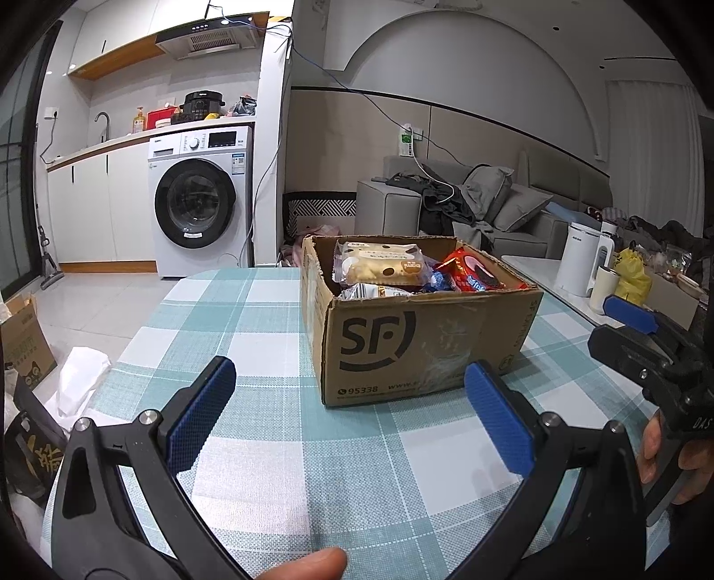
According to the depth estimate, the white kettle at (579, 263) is 82 cm from the camera.
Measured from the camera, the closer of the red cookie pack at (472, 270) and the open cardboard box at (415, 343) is the open cardboard box.
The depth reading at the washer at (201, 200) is 165 cm.
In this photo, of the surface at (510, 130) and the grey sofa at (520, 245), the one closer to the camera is the grey sofa at (520, 245).
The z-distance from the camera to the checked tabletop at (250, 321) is 40 cm.
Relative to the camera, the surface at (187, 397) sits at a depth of 8 cm.
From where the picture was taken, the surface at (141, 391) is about 23 cm away.
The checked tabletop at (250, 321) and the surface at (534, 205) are 228 cm apart.
